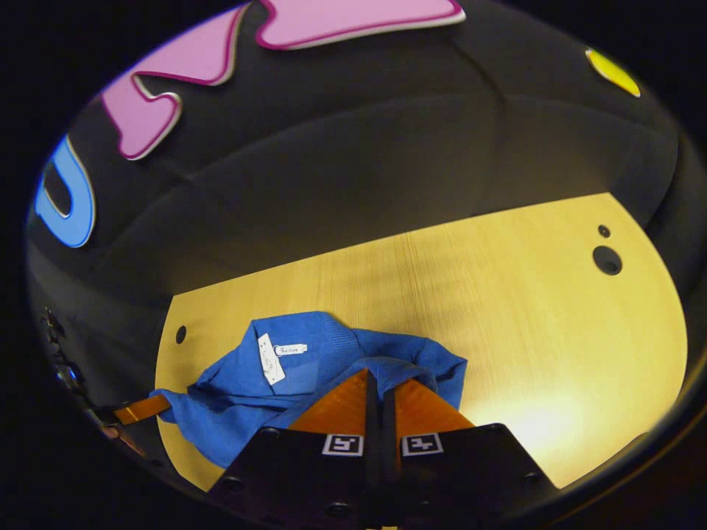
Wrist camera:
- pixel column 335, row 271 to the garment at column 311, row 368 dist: 167 millimetres.
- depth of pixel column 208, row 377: 324 millimetres.
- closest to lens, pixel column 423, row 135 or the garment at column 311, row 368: Pixel column 423, row 135.
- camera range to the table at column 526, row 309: 215 millimetres.
